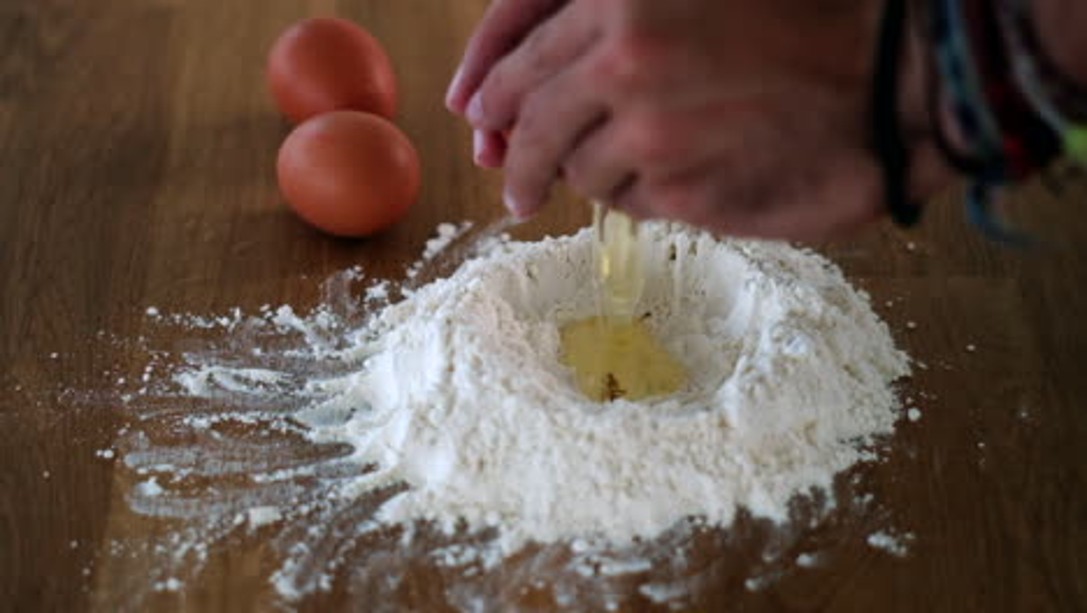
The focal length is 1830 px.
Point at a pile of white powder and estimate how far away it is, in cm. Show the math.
Pixel: (616, 458)
Edges: (305, 421), (904, 365)
Apparent size = sqrt((904 - 305)**2 + (421 - 365)**2) = 602 px
Real size ~ 23.5 cm
Depth = focal length * real size / apparent size = 1830 * 23.5 / 602 = 71.4 cm
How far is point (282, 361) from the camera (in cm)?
76.3
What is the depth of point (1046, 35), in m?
0.569
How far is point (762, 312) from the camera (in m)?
0.744
